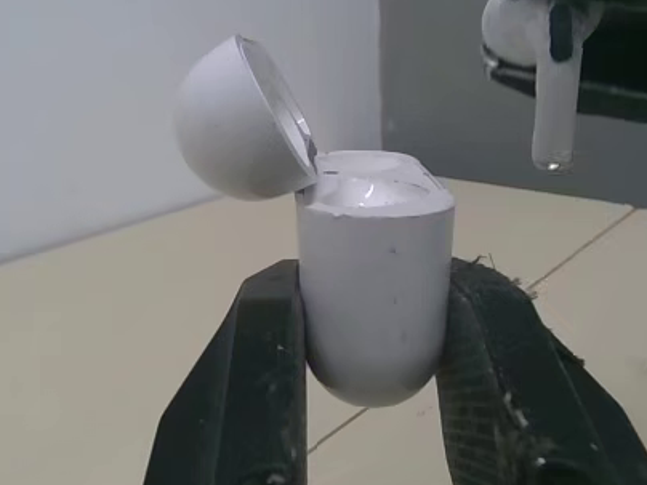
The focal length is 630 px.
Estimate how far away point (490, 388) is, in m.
0.066
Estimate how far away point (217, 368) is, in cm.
7.0
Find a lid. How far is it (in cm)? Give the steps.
Position in the image: (241, 127)
Opposite edges: (203, 57), (272, 196)
Apparent span = √((272 − 203)² + (196 − 57)²) = 155 px
Physical span ≈ 2.0 cm
Distance = focal length × physical span ÷ apparent span = 630 × 2.0 ÷ 155 = 8.1 cm
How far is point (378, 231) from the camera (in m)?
0.076
